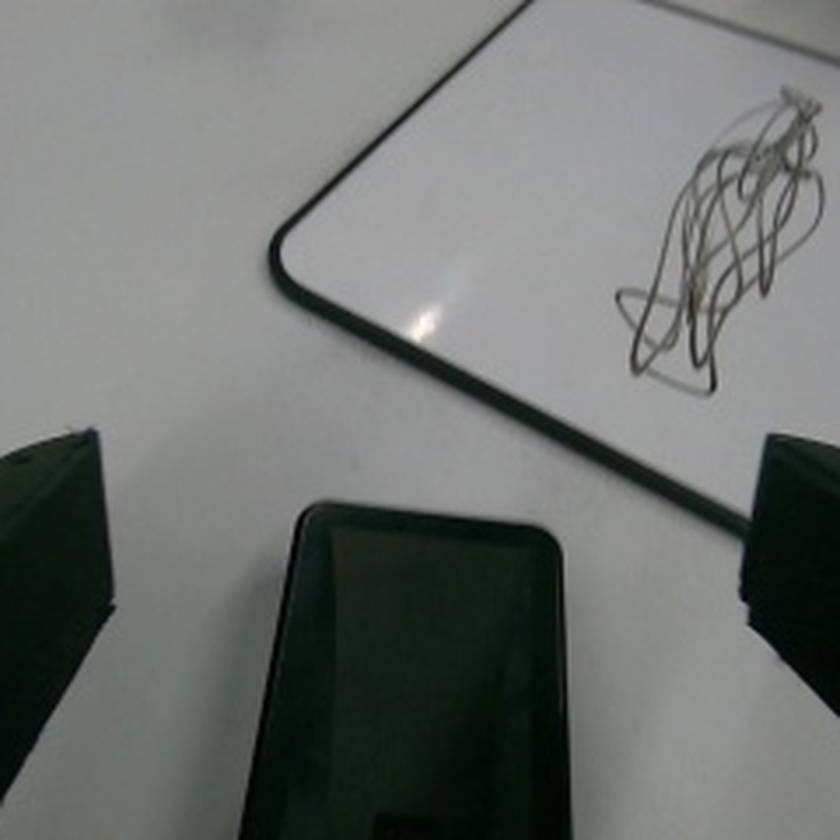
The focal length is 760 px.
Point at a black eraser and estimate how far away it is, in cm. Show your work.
Position in the image: (414, 673)
Edge pixels: (271, 670), (565, 670)
Apparent size = 565 - 271 = 294 px
Actual size ≈ 5.0 cm
Depth = focal length * actual size / apparent size = 760 * 5.0 / 294 = 12.9 cm
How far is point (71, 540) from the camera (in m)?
0.087
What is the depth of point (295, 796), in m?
0.118
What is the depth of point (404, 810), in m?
0.116
